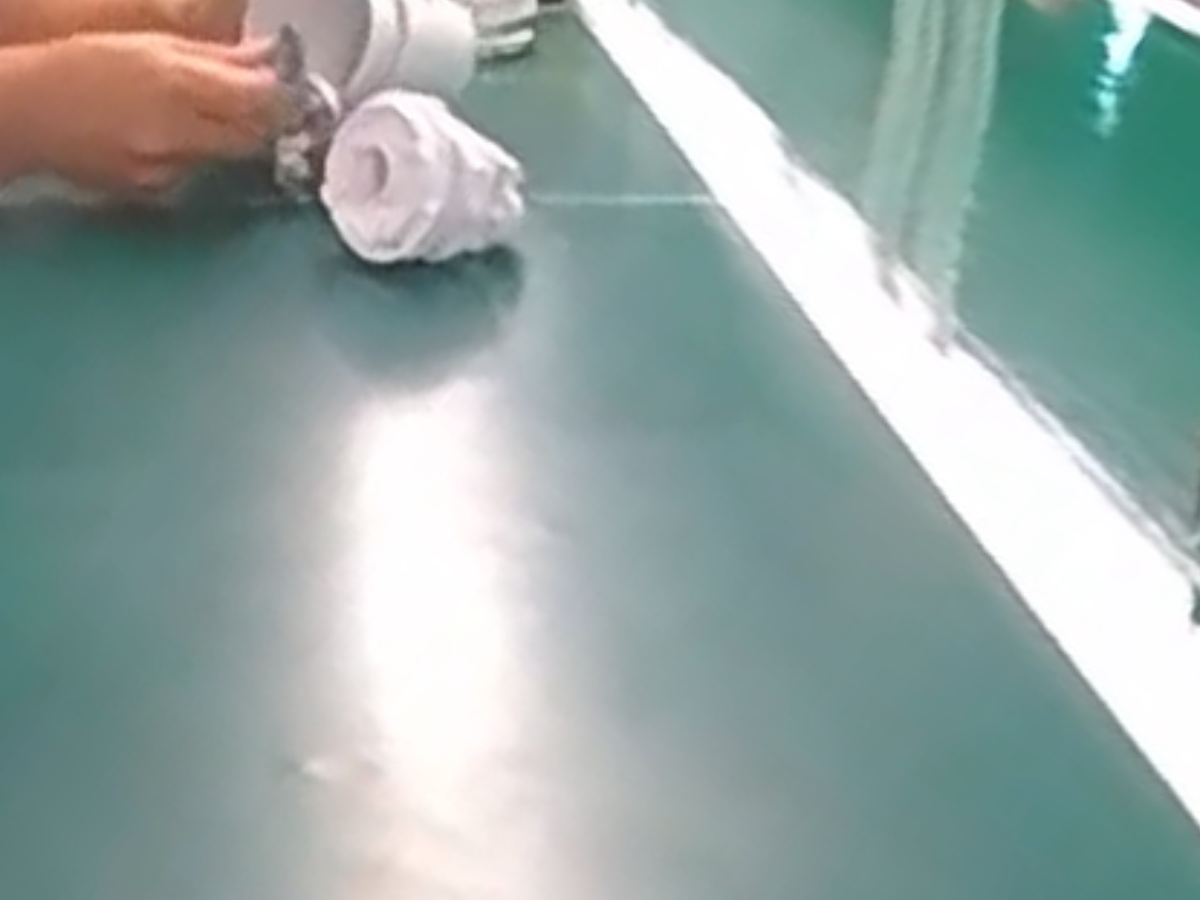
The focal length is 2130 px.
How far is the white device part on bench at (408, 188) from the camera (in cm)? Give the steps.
Endpoints: (318, 186), (523, 185)
Physical size ≈ 8.6 cm
Size in the image = √((523 - 318)² + (186 - 185)²) = 205 px
Distance from the camera = focal length · physical size / size in the image = 2130 · 8.6 / 205 = 89.4 cm
